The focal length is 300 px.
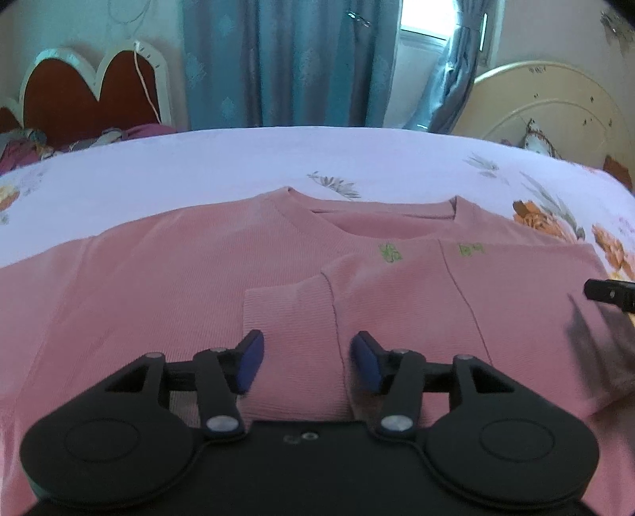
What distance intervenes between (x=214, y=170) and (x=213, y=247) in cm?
14.0

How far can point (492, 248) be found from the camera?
0.220m

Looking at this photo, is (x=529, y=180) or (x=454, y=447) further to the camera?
(x=529, y=180)

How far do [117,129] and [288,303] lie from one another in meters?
1.420

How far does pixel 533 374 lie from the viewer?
13.4cm

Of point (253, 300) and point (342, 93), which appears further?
point (342, 93)

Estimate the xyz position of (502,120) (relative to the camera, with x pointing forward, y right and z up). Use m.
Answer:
(1.063, 0.906, 0.700)

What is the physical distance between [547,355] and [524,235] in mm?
148

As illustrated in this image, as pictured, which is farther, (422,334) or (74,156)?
(74,156)

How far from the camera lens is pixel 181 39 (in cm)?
87.7

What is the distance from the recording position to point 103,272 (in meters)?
0.185

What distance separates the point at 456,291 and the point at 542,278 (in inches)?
4.08

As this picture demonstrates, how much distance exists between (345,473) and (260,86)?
1.267 metres

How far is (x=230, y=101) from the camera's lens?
3.395 ft

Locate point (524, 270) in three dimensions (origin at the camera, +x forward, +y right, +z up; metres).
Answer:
(0.203, 0.180, -0.002)

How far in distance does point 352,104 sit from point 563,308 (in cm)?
111.2

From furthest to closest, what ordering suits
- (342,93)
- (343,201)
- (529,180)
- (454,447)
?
(342,93), (529,180), (343,201), (454,447)

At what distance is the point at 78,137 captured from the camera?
3.456 ft

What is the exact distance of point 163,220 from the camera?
0.230m

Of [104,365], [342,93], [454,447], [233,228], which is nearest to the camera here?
[454,447]

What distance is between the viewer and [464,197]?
28.7 cm

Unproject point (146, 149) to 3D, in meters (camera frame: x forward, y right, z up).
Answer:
(0.356, -0.238, 0.171)

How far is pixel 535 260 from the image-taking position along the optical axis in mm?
214
